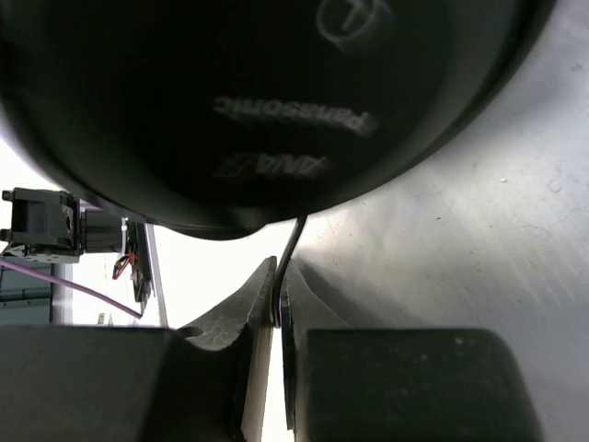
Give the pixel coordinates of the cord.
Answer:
(293, 241)

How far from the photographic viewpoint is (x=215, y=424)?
59 millimetres

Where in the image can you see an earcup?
(276, 110)

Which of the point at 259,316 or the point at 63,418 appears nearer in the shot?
the point at 63,418

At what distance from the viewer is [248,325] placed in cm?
8.0

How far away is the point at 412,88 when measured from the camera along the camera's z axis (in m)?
0.068

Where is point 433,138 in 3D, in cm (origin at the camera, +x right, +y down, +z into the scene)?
(3.1, -2.0, 8.2)

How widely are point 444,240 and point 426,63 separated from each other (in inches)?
1.71

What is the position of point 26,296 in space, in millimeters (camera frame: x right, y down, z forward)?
(-1609, 422, 2134)

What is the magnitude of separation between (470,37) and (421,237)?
4.9 cm

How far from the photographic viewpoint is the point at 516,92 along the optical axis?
0.245 ft

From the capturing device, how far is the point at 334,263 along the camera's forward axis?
127mm

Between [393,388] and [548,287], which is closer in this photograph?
[393,388]

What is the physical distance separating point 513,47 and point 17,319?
2632mm

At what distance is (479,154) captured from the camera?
82 mm

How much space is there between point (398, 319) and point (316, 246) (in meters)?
0.045

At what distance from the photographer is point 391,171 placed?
0.086m

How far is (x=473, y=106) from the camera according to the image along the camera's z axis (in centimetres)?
7.8

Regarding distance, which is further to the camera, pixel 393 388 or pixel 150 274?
pixel 150 274
